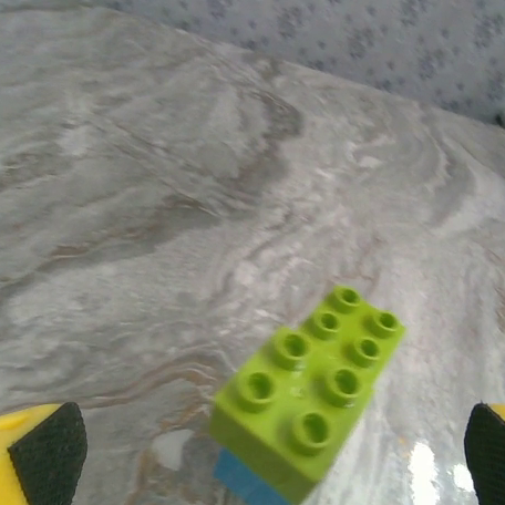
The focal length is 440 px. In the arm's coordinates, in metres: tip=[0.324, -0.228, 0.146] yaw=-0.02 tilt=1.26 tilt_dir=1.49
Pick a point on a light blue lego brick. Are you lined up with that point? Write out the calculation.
Light blue lego brick: at (232, 471)
Going straight down, the gripper lands at: (266, 448)
Gap right in the picture ~ -0.001 m
Gap up in the picture ~ 0.022 m (measured in the arm's xy plane; from this camera angle, the point appears below the landing spot)
Picture right, in the arm's axes = (cos(yaw), sin(yaw)) = (cos(-0.02), sin(-0.02)) = (1.000, -0.020)
Picture up, in the arm's axes = (-sin(yaw), cos(yaw)) = (0.020, 1.000)
Move = gap right * picture right + gap up * picture up = -0.001 * (1.000, -0.020) + 0.022 * (0.020, 1.000) = (-0.001, 0.022) m
Goal = tip + move = (0.324, -0.228) + (-0.001, 0.022) = (0.323, -0.206) m
Length of the move = sqrt((-0.001)**2 + 0.022**2) = 0.022 m
Lined up (within 0.02 m)? 0.022 >= 0.02, so no
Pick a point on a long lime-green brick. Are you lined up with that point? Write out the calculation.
Long lime-green brick: at (288, 410)
Going straight down, the gripper lands at: (266, 448)
Gap right in the picture ~ 0.005 m
Gap up in the picture ~ 0.009 m
Picture right, in the arm's axes = (cos(yaw), sin(yaw)) = (cos(-0.02), sin(-0.02)) = (1.000, -0.020)
Picture up, in the arm's axes = (-sin(yaw), cos(yaw)) = (0.020, 1.000)
Move = gap right * picture right + gap up * picture up = 0.005 * (1.000, -0.020) + 0.009 * (0.020, 1.000) = (0.005, 0.009) m
Goal = tip + move = (0.324, -0.228) + (0.005, 0.009) = (0.329, -0.219) m
Length of the move = sqrt(0.005**2 + 0.009**2) = 0.010 m
Lined up (within 0.02 m)? 0.010 < 0.02, so yes
